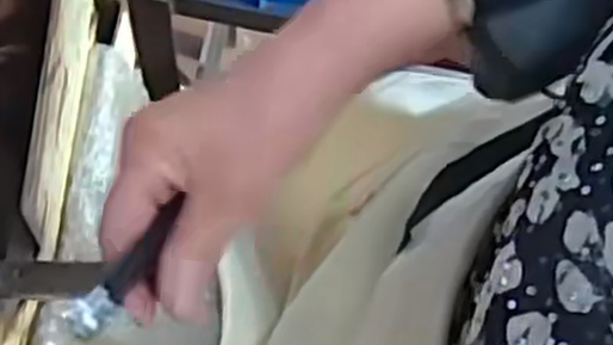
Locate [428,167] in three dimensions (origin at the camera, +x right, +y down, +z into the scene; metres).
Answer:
(0.073, -0.003, 0.536)

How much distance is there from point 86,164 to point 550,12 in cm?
32.8

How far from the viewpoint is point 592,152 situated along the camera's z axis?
24.5 centimetres

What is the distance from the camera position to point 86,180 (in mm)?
559

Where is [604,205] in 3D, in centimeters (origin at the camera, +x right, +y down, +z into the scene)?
(7.7, 0.9, 23.7)

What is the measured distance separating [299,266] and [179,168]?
1.154 ft

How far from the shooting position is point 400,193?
0.545 m

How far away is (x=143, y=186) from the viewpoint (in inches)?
13.28

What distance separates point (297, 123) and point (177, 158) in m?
0.050

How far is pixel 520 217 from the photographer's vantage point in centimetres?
24.9

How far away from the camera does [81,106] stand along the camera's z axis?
569 mm

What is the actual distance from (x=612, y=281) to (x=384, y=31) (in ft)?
0.505

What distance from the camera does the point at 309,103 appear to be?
1.119 ft

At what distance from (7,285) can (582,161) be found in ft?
0.971

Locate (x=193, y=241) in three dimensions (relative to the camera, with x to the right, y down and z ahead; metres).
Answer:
(-0.046, 0.028, 0.345)

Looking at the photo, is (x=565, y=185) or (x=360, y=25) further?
(x=360, y=25)

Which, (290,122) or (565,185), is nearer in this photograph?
(565,185)

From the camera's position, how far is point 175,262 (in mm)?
344

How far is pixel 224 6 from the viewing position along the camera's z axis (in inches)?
28.52

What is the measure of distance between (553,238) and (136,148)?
0.548ft
